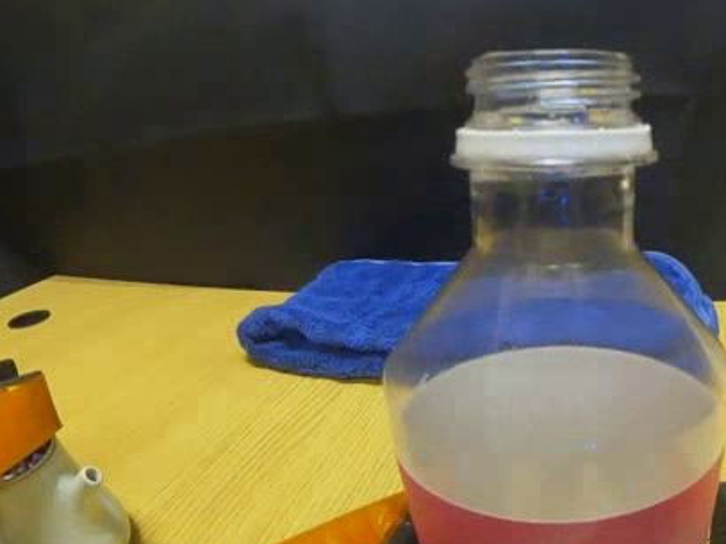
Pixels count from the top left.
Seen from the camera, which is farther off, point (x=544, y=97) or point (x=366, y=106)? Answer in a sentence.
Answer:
Between point (x=544, y=97) and point (x=366, y=106), the greater distance from the camera belongs to point (x=366, y=106).
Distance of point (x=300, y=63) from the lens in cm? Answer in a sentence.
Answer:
Point (x=300, y=63) appears at a camera distance of 47.3 centimetres.
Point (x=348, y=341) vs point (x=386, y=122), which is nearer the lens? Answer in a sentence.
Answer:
Measured from the camera, the closer of point (x=348, y=341) and point (x=386, y=122) is point (x=348, y=341).
